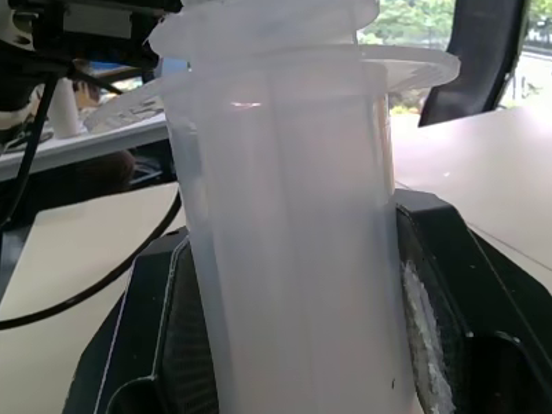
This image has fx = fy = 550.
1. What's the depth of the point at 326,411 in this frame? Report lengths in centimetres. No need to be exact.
8
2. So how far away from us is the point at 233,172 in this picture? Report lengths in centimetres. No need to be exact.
8
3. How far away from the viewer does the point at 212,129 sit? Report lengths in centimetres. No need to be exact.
8
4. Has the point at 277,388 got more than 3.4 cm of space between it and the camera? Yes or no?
yes
